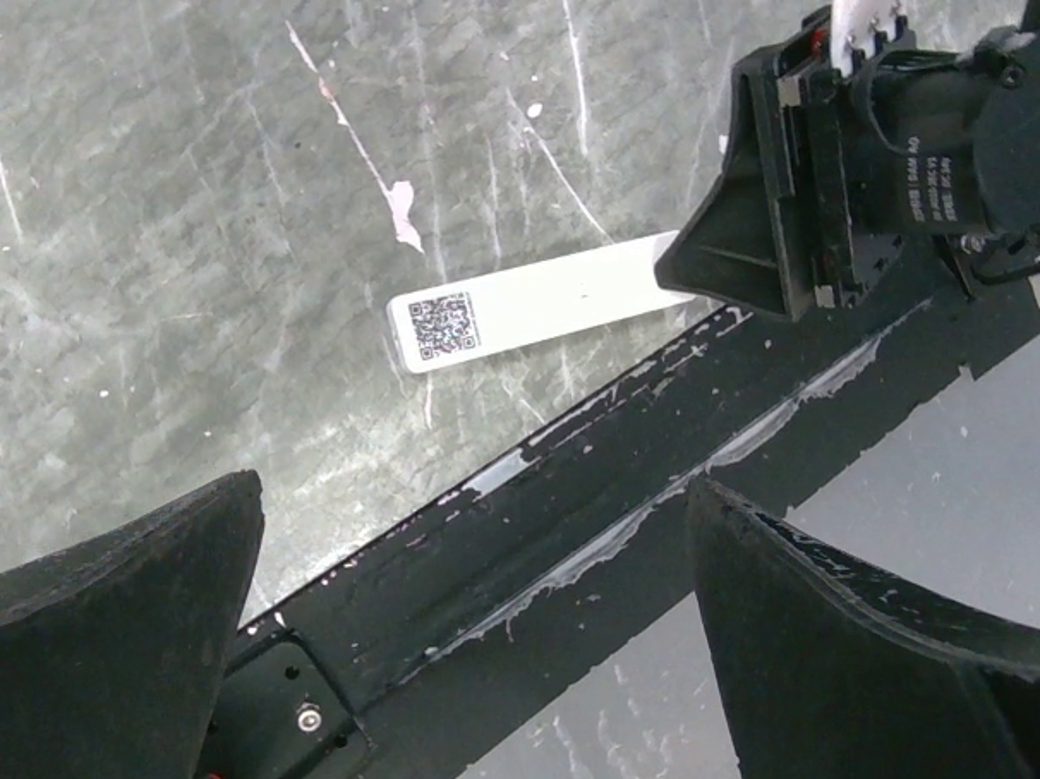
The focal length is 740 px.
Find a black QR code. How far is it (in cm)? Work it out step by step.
Location: (445, 320)
Endpoints: (416, 332), (474, 318)
Size in pixels = √((474 − 416)² + (332 − 318)²) = 60 px
True size ≈ 2.7 cm
Distance = focal length × true size ÷ size in pixels = 740 × 2.7 ÷ 60 = 33.3 cm
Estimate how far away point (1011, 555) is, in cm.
45.5
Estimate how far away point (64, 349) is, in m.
0.30
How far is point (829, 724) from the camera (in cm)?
8.4
